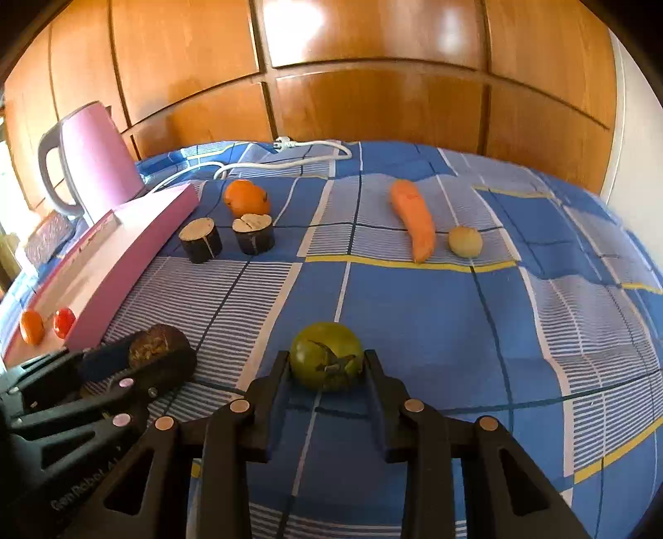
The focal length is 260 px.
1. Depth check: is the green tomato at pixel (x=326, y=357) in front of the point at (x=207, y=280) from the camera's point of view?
Yes
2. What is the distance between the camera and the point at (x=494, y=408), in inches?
3.6 in
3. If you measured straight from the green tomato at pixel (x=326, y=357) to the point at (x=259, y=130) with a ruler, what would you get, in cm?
46.8 cm
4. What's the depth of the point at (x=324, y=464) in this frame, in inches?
3.5 in
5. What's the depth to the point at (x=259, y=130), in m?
0.407 m
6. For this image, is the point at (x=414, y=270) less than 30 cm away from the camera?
Yes
